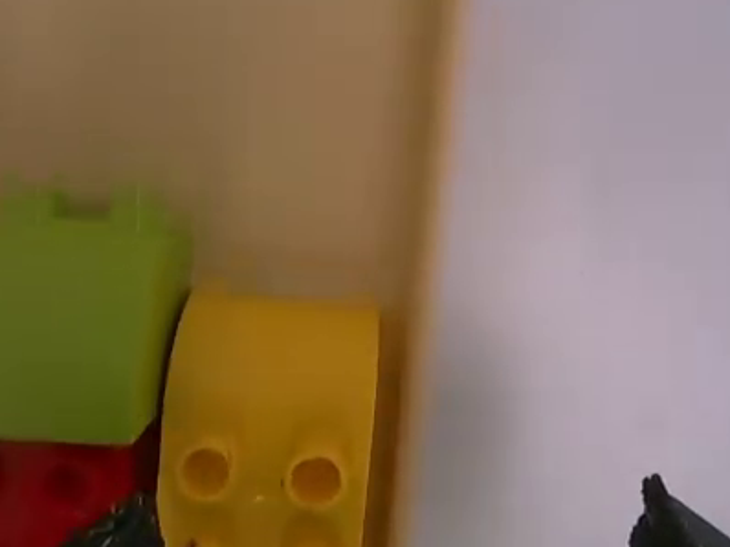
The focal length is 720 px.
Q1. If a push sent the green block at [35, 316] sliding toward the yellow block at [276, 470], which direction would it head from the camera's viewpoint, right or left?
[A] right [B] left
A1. A

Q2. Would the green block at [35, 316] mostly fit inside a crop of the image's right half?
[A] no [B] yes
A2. A

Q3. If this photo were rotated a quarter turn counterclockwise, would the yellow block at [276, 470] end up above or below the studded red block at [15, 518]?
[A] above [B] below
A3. A

